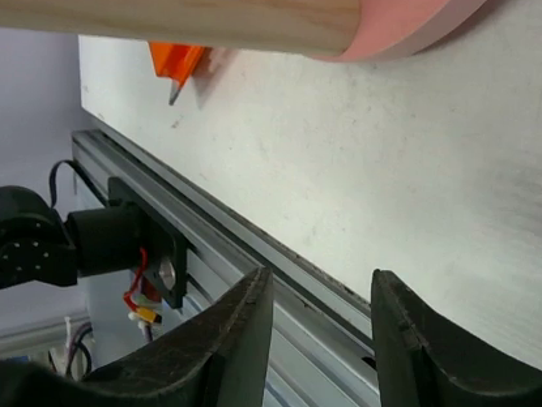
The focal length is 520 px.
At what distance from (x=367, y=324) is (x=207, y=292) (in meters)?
0.19

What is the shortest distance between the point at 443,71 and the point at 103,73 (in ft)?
1.54

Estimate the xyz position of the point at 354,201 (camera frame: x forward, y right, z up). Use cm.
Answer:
(23.5, 3.9, 0.1)

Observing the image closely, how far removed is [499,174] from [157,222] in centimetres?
33.5

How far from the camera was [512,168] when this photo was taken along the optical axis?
163 millimetres

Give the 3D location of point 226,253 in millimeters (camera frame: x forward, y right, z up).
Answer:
(367, -30, -35)

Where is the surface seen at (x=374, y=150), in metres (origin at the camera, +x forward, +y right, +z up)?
(0.220, 0.045, 0.023)

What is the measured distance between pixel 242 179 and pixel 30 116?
0.50 metres

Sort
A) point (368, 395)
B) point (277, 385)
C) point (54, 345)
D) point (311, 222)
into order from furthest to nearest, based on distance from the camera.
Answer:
point (54, 345) > point (277, 385) > point (311, 222) > point (368, 395)

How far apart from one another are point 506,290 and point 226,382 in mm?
121

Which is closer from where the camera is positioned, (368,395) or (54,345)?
(368,395)

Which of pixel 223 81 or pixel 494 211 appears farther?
pixel 223 81

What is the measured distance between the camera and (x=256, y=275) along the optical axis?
13.7 cm

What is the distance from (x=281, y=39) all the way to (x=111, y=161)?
0.46 meters

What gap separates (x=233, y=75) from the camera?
32.1 centimetres

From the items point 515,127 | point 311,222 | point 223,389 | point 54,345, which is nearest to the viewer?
point 223,389

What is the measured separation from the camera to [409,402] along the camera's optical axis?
76mm

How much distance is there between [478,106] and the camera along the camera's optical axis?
6.74 inches

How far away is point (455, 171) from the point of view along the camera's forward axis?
18.3cm

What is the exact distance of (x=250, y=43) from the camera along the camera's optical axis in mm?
167

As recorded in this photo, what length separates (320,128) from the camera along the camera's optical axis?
0.25 meters

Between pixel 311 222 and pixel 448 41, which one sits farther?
pixel 311 222

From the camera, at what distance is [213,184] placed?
365mm
